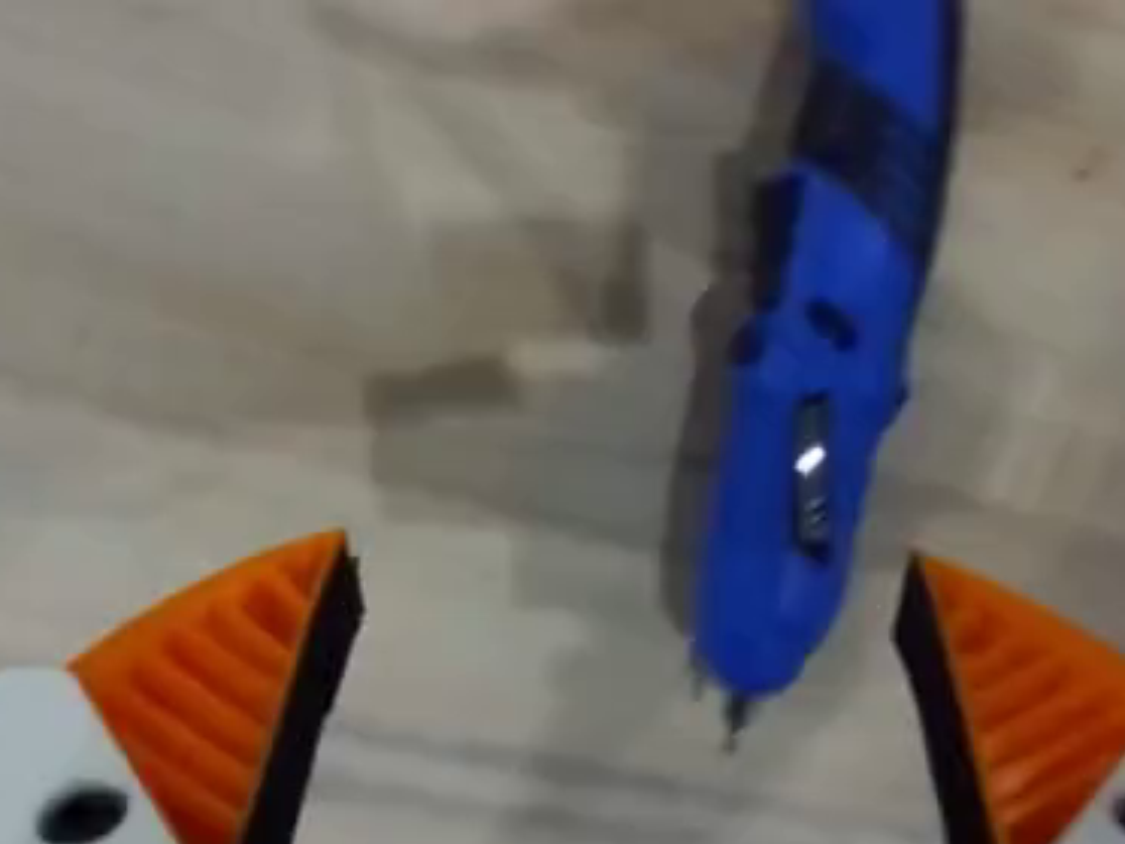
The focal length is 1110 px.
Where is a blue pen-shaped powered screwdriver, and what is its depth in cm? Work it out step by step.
Pixel: (851, 201)
Opposite edges: (732, 350), (905, 378)
Apparent size = √((905 − 732)² + (378 − 350)²) = 175 px
True size ≈ 5.0 cm
Depth = focal length × true size / apparent size = 1110 × 5.0 / 175 = 31.7 cm
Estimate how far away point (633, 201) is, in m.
0.33
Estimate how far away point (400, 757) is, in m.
0.37
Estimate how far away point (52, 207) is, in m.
0.31
